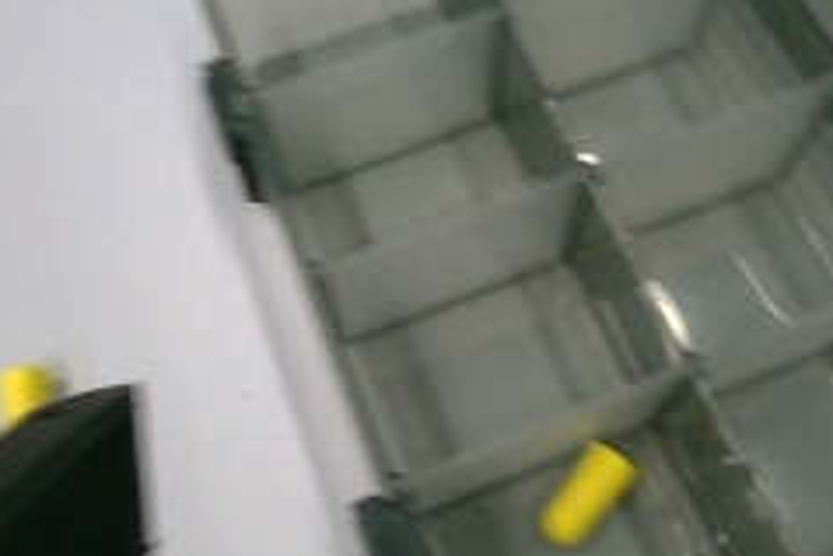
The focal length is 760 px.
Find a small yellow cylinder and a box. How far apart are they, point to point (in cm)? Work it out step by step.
Small yellow cylinder: pixel (589, 494), depth: about 17.0 cm
Box: pixel (453, 253), depth: about 17.4 cm
Gap in the image plane: about 6.2 cm
Depth gap = 17.4 - 17.0 = 0.4 cm
Straight-line distance = sqrt(gap in the image plane^2 + depth gap^2) = sqrt(6.2^2 + 0.4^2) = 6.2 cm
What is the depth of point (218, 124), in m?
0.190
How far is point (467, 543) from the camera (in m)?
0.180
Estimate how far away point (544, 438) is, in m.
0.157
